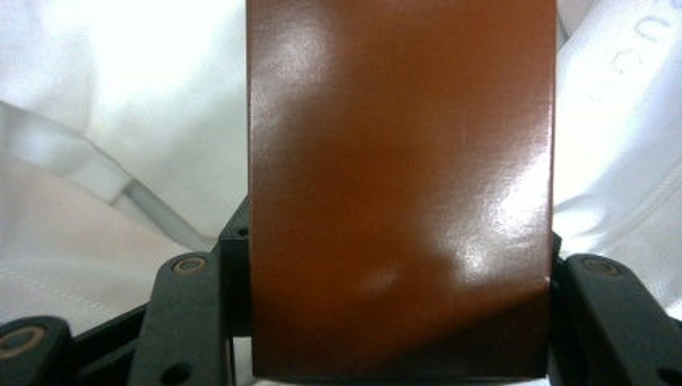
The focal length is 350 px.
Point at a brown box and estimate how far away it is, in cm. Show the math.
Pixel: (401, 185)
Edge pixels: (250, 189), (550, 189)
Span in pixels = 550 − 250 = 300 px
True span ≈ 6.0 cm
Distance = focal length × true span / span in pixels = 350 × 6.0 / 300 = 7.0 cm
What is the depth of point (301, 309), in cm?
7.2
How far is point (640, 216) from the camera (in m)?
0.124
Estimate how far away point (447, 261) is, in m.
0.070
